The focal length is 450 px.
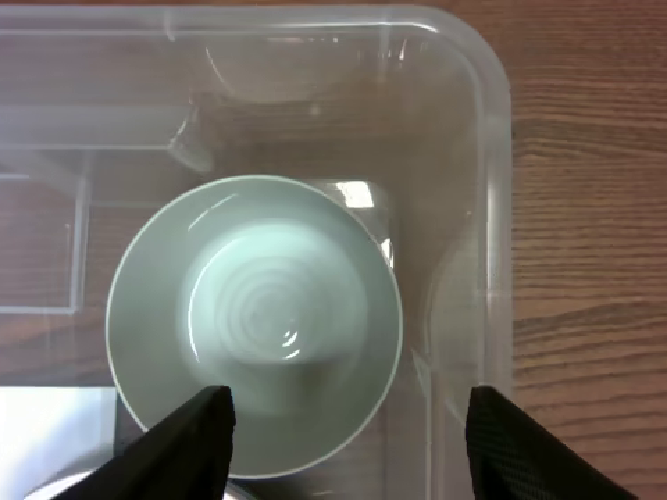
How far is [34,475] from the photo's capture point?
24.4 cm

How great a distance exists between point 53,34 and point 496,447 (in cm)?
14.9

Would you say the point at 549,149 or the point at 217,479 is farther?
the point at 549,149

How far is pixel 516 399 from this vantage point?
0.771 feet

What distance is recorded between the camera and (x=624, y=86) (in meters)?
0.244

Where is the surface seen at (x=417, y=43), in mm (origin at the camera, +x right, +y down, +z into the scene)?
(22, -54, 117)

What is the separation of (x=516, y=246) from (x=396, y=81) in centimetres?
14.3

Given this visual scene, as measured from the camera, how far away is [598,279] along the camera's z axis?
9.34 inches

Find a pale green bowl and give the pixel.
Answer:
(254, 313)

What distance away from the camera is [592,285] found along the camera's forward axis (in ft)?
0.778

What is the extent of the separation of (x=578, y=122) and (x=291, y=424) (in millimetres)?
219

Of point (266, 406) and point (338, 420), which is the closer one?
point (338, 420)

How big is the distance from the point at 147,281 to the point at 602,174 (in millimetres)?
239

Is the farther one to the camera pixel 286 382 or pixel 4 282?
pixel 4 282

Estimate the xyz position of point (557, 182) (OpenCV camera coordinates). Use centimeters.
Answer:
(12.2, -3.7, 24.2)

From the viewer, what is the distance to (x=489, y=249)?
0.374 feet

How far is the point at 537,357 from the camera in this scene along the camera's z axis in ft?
0.774

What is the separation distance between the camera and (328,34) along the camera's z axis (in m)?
0.121
